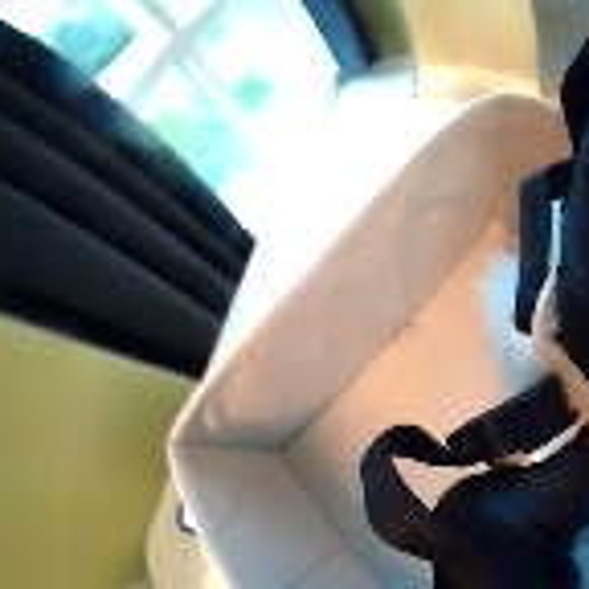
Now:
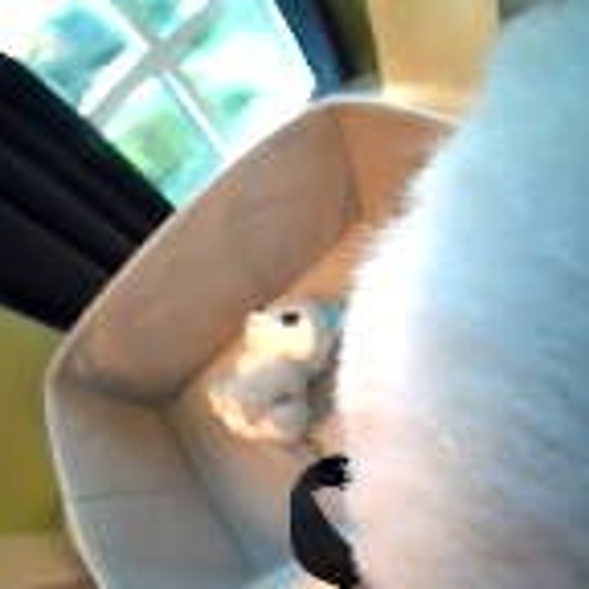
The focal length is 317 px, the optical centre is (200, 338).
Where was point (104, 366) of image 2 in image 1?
[236, 415]
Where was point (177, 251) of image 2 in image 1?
[327, 263]
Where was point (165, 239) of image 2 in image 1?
[317, 249]
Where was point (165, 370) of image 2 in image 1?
[290, 403]
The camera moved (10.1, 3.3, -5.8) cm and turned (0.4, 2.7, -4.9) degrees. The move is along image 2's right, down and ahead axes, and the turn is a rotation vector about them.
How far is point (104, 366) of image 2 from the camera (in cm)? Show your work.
In image 1: (236, 415)
Lens distortion: small
With the camera's turn undone = (236, 415) rotated by (-0.4, -2.7, 4.9) degrees = (214, 419)
Disparity in x = 214 - 104 = 110 px
Pixels from centre = 214 - 200 = 14 px
Depth = (focal length * move right - pixels from centre * move ahead) / disparity = (317 * 10.1 - 14 * (-5.8)) / 110 = (3201.7 - (-81.2)) / 110 = 3282.9 / 110 = 29.8 cm
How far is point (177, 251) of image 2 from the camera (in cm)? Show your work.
In image 1: (327, 263)
Lens distortion: too large to triangulate
Estimated depth ~ 26.9 cm
